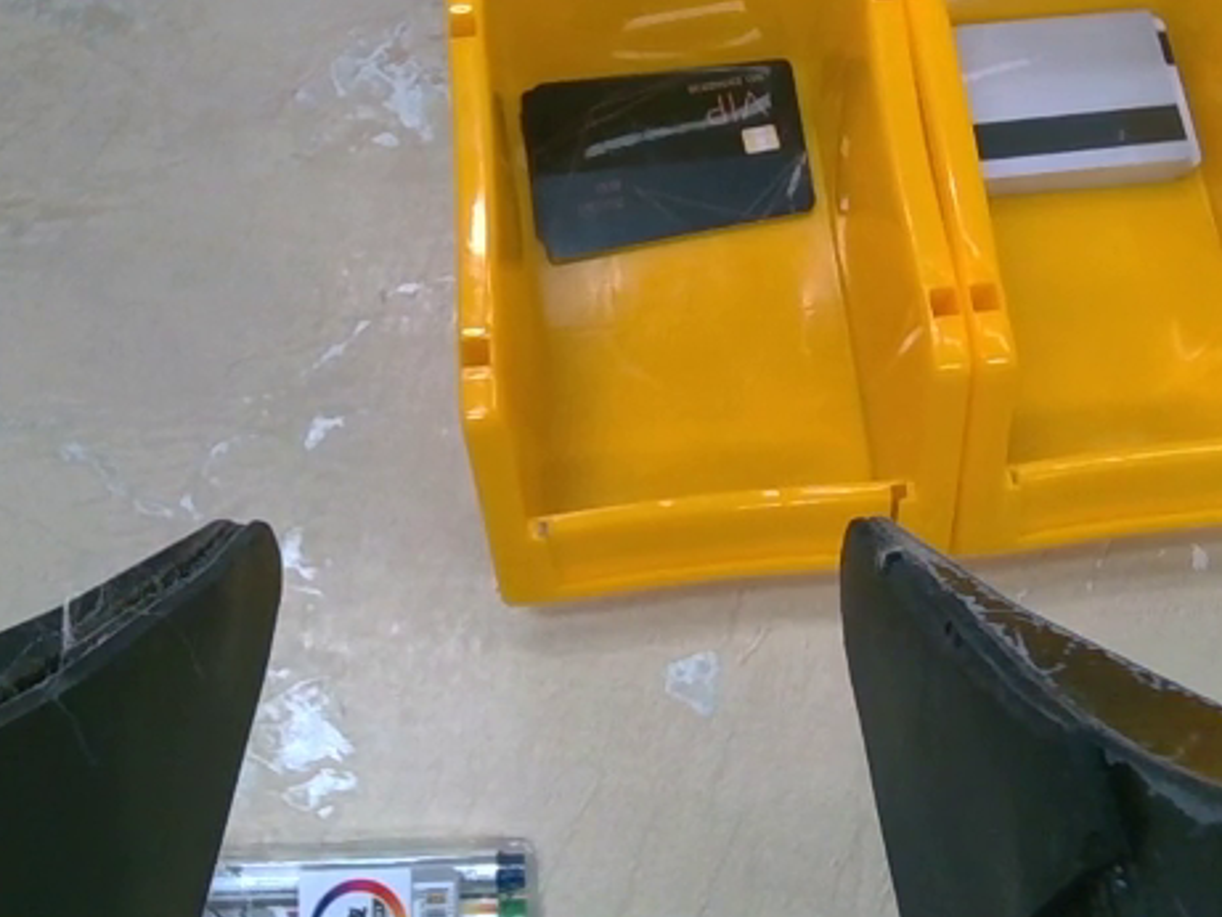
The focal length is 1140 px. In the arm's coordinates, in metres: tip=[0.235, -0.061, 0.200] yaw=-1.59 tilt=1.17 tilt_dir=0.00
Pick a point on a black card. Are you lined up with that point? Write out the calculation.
Black card: pixel (669, 149)
Spot straight below the gripper: (600, 656)
Error right in the image: about 0.021 m
Error up in the image: about 0.156 m
Image right, in the arm's axes = (cos(yaw), sin(yaw)) = (cos(-1.59), sin(-1.59)) = (-0.019, -1.000)
Image up, in the arm's axes = (-sin(yaw), cos(yaw)) = (1.000, -0.019)
Move = error right * image right + error up * image up = 0.021 * (-0.019, -1.000) + 0.156 * (1.000, -0.019) = (0.156, -0.024) m
Target = tip + move = (0.235, -0.061) + (0.156, -0.024) = (0.391, -0.085) m
Length of the move = sqrt(0.156^2 + (-0.024)^2) = 0.158 m
Lined up (within 0.02 m)? 0.158 >= 0.02, so no
